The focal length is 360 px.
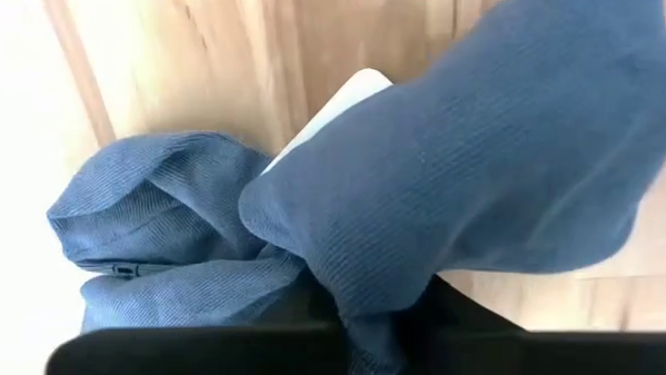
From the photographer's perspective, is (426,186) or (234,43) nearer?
(426,186)

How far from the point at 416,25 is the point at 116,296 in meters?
0.108

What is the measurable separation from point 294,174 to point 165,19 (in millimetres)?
52

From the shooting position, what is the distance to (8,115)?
0.102 m

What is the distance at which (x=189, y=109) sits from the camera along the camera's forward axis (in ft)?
0.325

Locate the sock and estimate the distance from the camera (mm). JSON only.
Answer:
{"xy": [354, 299], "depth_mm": 71}

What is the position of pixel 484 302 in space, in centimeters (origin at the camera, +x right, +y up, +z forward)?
(5.0, -3.8, 11.9)

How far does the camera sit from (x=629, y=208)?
9.4cm

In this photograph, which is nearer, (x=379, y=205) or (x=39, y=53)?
(x=379, y=205)

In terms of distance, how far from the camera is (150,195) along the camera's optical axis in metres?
0.100

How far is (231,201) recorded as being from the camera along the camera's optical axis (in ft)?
0.328

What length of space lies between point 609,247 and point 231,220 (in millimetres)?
105

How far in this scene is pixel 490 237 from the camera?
84mm

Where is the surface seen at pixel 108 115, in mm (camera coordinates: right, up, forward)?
(-64, 20, 101)

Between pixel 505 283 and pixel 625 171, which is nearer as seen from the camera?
pixel 625 171

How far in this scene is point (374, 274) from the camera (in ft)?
0.233

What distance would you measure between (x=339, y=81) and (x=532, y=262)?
6.9 centimetres

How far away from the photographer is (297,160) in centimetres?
8.7
